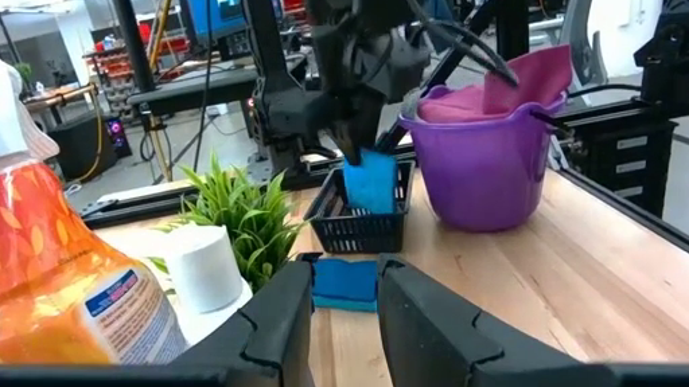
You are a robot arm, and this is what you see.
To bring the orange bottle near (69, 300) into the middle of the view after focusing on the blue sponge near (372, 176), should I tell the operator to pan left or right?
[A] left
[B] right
A
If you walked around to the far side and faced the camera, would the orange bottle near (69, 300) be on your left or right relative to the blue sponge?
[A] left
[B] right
B
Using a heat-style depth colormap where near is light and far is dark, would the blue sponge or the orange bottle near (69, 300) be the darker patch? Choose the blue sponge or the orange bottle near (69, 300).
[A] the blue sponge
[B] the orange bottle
A
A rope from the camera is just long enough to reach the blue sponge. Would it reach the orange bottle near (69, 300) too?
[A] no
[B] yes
B
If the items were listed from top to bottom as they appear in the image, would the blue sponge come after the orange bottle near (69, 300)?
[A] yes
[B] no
B
